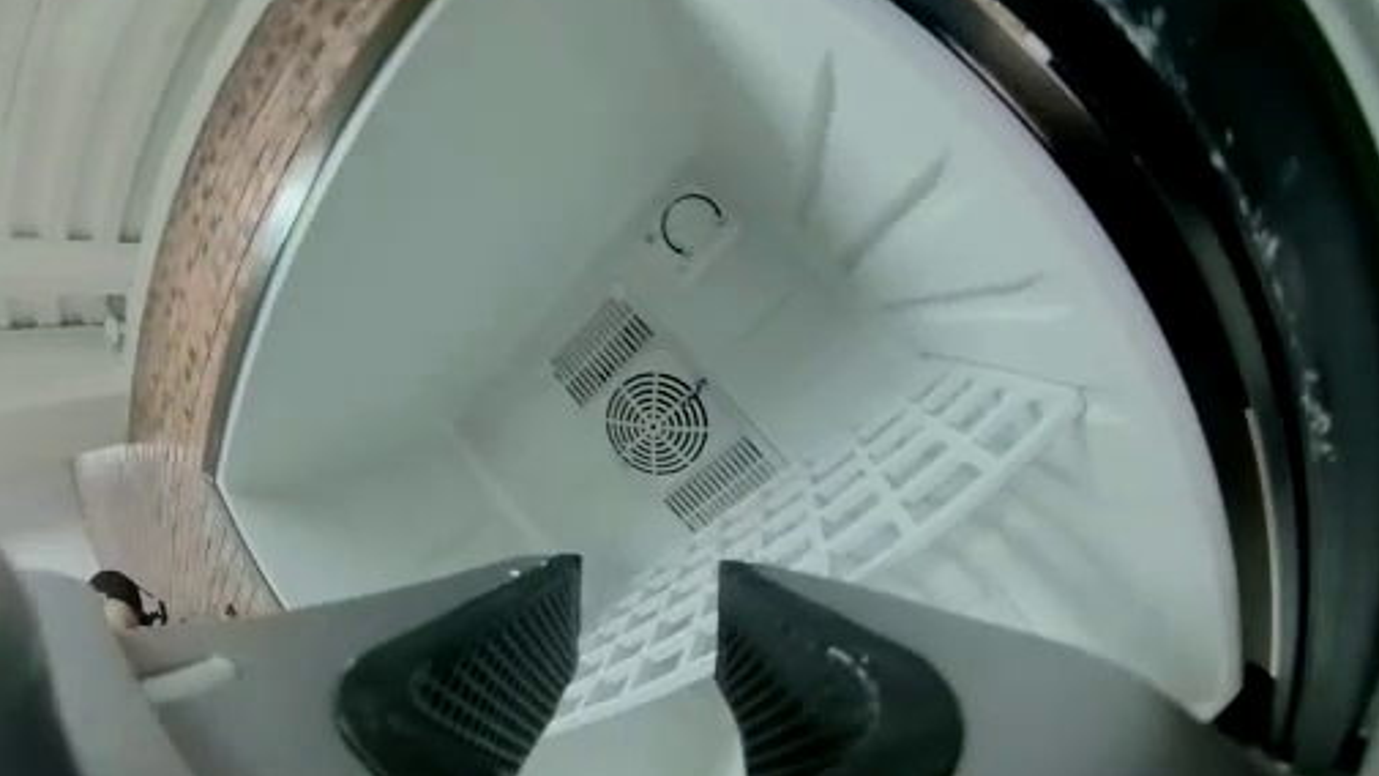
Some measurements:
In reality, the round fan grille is 0.077 meters wide.
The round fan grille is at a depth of 0.313 meters.
